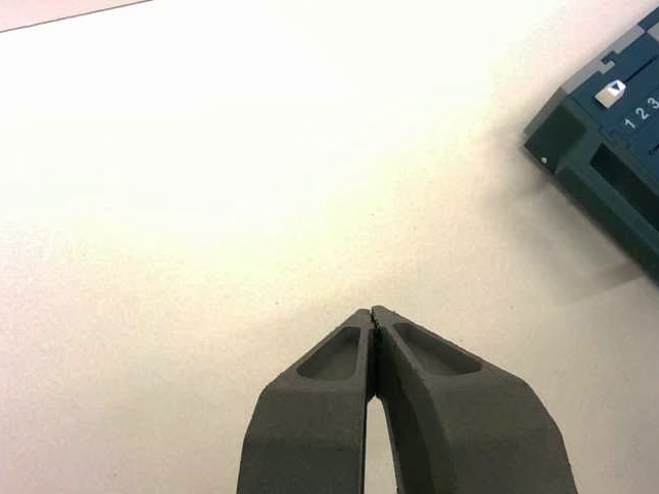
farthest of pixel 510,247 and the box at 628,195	pixel 510,247
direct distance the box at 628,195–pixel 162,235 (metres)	0.395
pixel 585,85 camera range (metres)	0.352
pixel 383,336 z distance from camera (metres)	0.117
